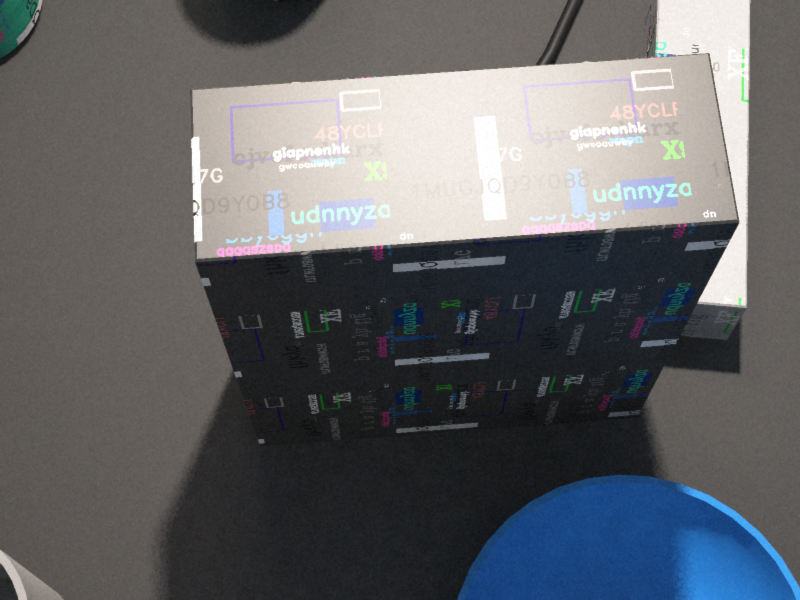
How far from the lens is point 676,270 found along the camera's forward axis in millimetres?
478

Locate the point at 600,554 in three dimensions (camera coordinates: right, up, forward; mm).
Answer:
(85, -108, 611)

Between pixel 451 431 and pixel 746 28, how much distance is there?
231 millimetres

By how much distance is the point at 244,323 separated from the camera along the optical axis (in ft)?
1.62

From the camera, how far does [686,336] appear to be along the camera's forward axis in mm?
657

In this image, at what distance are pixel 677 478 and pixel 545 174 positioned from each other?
0.757ft

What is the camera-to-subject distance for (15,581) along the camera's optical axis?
1.712ft

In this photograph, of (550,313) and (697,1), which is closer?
(550,313)

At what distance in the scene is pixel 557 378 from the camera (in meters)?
0.58

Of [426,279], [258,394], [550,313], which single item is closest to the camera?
[426,279]

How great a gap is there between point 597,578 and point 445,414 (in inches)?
3.74

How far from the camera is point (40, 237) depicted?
2.218 ft

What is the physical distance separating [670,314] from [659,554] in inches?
5.41

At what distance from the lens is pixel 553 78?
1.516 ft

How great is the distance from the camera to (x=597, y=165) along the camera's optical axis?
1.480ft

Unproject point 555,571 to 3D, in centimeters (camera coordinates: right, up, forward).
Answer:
(6.6, -11.5, 60.9)

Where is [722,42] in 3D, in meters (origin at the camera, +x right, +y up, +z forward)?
(0.148, 0.118, 0.663)

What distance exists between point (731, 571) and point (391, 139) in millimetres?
257

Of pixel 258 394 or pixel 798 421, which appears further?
pixel 798 421

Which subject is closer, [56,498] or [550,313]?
[550,313]

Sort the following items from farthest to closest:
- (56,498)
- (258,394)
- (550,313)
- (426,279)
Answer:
1. (56,498)
2. (258,394)
3. (550,313)
4. (426,279)

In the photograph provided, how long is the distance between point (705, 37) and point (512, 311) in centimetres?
22.8

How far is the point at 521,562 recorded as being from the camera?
60.0cm
